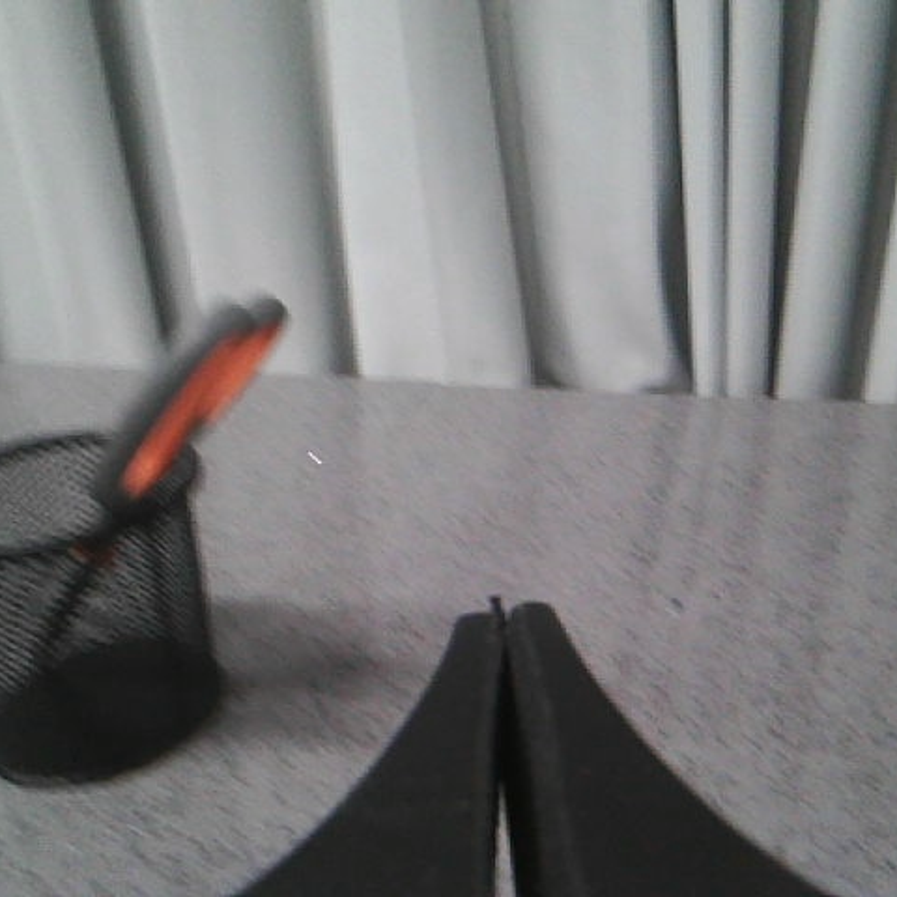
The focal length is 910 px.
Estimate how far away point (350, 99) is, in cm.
60.2
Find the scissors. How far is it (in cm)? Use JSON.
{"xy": [187, 402], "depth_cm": 24.3}
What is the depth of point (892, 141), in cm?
59.5
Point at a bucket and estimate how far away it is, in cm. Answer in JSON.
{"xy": [77, 610], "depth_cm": 28.3}
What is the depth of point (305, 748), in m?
0.325
